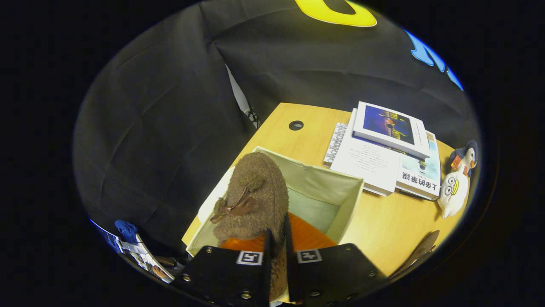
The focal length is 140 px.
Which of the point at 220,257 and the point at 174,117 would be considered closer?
the point at 220,257

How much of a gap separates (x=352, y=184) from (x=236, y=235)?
17.8cm

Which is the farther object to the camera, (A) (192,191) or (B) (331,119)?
(A) (192,191)

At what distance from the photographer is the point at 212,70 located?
0.530 meters

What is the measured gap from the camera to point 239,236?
0.312 feet

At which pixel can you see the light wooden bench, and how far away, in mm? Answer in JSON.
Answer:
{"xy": [383, 221], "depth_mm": 239}

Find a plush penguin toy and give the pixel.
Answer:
(470,155)

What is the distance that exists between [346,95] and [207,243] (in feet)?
2.278

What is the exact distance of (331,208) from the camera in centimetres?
29.3

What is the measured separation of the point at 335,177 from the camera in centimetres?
19.8

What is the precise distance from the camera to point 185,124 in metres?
0.578

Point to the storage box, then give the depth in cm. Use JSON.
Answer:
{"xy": [317, 181], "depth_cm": 23.7}

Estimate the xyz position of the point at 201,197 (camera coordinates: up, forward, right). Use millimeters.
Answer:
(-296, 816, -512)

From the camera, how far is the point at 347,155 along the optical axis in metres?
0.305

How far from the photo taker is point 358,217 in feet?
0.892

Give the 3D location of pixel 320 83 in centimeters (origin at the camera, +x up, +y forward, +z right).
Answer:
(35.9, 48.3, 17.9)

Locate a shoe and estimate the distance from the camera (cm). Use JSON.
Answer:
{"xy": [251, 198], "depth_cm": 12.6}

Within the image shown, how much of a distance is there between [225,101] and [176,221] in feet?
3.043

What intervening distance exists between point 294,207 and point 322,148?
22.5 cm

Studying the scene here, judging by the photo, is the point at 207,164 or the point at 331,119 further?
the point at 207,164

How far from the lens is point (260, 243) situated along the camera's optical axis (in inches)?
3.33
